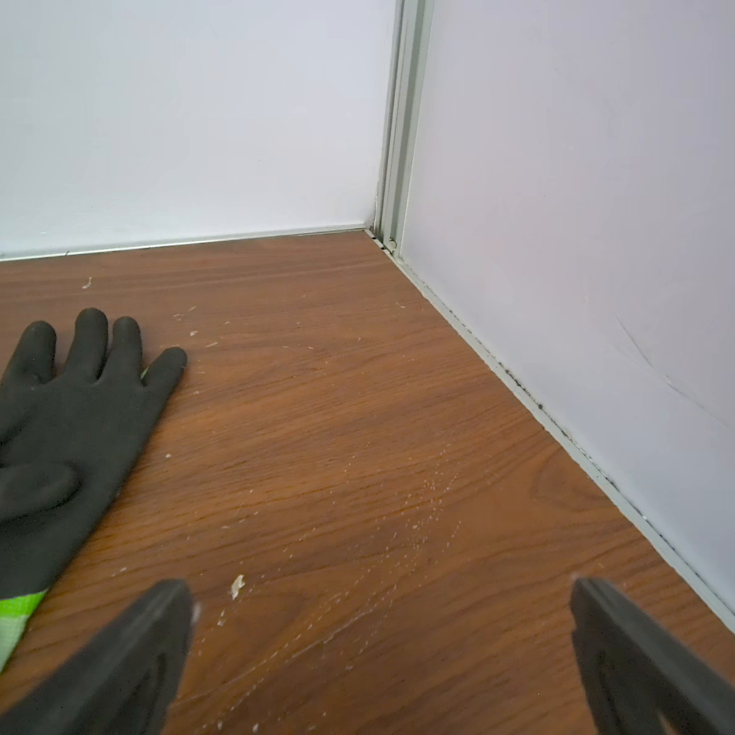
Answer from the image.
In which lateral direction, left or right, does the black glove at column 56, row 444 sit relative to the gripper?
Answer:
left
Along the approach direction, how far is the black glove at column 56, row 444 past the fingertips (cm)? Just the number.
Answer:
13.3
